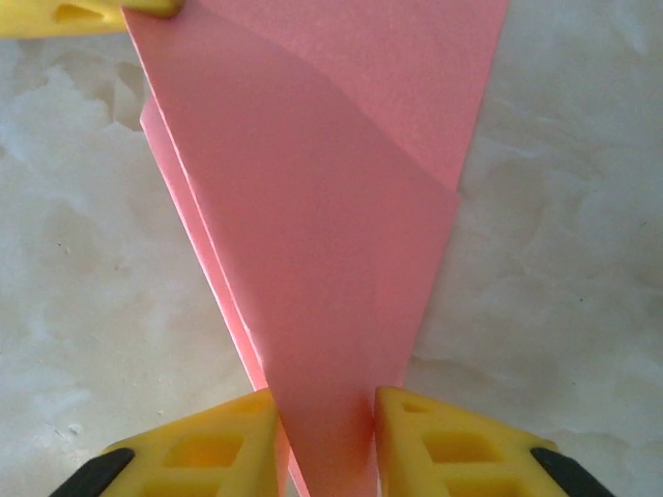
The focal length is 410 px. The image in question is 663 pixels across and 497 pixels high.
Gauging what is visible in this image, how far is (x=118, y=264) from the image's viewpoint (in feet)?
0.379

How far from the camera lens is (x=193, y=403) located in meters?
0.107

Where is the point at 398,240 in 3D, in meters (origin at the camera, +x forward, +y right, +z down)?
(0.109, 0.018, -0.003)

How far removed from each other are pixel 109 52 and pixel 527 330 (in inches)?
6.00

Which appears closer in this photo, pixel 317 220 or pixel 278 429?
pixel 278 429

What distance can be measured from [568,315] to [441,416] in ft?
0.186

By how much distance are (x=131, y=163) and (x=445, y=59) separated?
99 mm

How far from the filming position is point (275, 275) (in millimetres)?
101

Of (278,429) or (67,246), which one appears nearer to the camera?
(278,429)

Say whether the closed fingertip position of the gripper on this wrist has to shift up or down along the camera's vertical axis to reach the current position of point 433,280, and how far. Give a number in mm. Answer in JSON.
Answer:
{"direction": "up", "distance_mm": 28}

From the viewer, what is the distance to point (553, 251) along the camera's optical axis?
0.112 m

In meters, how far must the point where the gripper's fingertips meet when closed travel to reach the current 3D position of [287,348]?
0.017

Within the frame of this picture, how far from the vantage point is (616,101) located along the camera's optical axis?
0.396 feet

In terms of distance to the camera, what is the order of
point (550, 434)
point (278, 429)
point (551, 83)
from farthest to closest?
1. point (551, 83)
2. point (550, 434)
3. point (278, 429)

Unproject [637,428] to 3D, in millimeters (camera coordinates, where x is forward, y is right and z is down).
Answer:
(102, 77, 44)

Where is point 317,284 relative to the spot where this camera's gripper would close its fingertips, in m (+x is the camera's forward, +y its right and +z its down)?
(0.010, -0.004, -0.027)

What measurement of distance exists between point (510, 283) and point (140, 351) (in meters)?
0.102

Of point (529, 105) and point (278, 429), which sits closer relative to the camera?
point (278, 429)

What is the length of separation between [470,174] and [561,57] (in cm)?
4.9

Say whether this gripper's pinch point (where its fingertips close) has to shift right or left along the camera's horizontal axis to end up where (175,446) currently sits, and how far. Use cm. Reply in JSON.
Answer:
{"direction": "left", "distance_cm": 2.6}

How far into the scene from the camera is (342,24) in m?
0.115

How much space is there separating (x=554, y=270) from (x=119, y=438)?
125mm

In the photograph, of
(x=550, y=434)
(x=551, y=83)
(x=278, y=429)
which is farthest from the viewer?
(x=551, y=83)

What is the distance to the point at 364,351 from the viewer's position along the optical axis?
102 millimetres

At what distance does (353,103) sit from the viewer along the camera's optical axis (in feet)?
0.374

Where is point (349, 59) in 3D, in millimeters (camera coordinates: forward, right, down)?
(115, 5, -55)

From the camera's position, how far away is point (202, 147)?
0.323ft
